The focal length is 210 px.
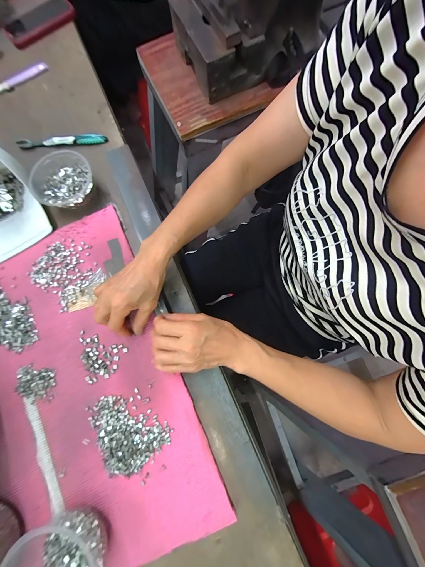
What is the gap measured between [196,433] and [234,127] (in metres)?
0.638

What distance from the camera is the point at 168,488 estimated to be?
29.5 centimetres

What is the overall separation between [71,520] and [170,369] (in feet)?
0.752

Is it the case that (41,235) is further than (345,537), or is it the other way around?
(345,537)

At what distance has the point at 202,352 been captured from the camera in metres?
0.272

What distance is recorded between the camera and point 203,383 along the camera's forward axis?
0.331 m

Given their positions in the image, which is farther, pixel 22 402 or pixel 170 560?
pixel 22 402

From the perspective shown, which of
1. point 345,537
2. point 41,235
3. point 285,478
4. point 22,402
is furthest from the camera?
point 285,478

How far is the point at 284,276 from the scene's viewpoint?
411mm

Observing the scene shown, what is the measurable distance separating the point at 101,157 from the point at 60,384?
42.8 centimetres

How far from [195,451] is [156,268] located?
0.271 m

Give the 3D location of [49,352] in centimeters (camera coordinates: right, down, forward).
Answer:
(-26.6, 11.4, 34.2)

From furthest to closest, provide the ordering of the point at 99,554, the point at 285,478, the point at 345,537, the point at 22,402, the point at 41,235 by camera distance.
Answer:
the point at 285,478, the point at 345,537, the point at 41,235, the point at 22,402, the point at 99,554

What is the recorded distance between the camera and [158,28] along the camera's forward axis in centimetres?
86.4

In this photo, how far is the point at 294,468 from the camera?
75.9cm

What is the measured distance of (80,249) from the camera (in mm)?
372

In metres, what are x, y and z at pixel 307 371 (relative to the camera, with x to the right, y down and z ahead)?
(0.129, 0.120, 0.285)

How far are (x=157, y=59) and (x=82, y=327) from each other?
2.166ft

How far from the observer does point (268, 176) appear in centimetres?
34.5

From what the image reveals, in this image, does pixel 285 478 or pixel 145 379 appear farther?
pixel 285 478

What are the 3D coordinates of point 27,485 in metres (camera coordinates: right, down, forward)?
(-0.270, 0.295, 0.304)

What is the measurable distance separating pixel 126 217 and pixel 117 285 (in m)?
0.167

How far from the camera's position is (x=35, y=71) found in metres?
0.475
